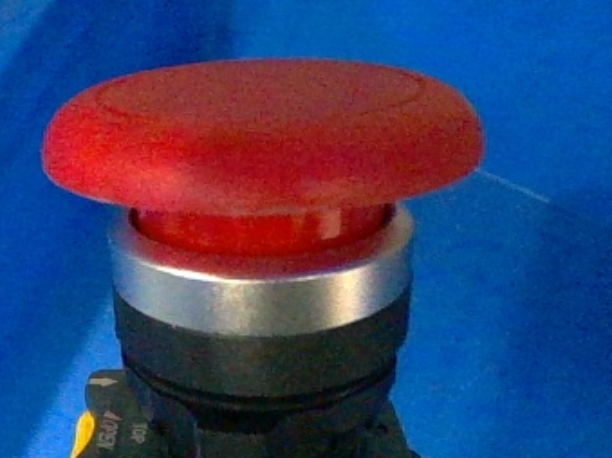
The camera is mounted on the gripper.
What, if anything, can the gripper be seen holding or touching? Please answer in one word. Nothing
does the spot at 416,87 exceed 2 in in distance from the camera yes
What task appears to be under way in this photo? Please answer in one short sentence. The camera appears to be positioned close to a red mushroom-head push-button, possibly to press or handle it, although no action is visible.
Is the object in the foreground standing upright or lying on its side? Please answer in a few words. It is standing upright.
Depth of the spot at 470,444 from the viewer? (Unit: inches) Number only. 13.1
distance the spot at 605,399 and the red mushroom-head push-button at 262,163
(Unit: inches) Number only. 14.0
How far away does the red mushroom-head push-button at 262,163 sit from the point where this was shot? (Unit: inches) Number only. 2.4
